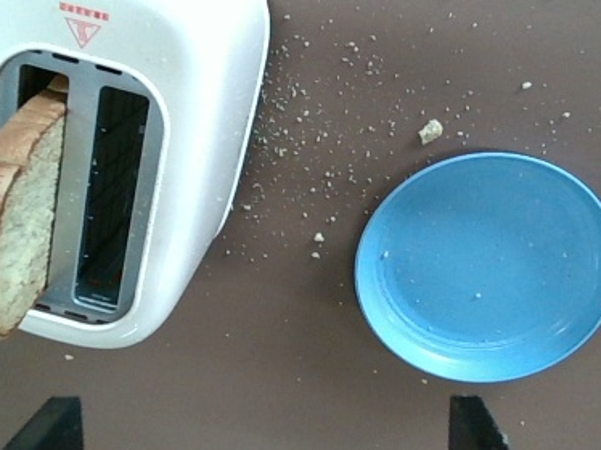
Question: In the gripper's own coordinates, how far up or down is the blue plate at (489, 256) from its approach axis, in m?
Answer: down by 0.03

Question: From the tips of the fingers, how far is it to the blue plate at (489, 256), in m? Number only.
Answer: 0.35

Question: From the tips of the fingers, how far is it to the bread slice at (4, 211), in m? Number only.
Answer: 0.16

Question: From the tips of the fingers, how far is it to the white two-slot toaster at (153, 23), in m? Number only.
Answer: 0.19

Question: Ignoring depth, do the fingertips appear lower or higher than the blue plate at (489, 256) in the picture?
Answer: lower

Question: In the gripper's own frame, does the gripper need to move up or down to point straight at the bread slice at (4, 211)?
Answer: up

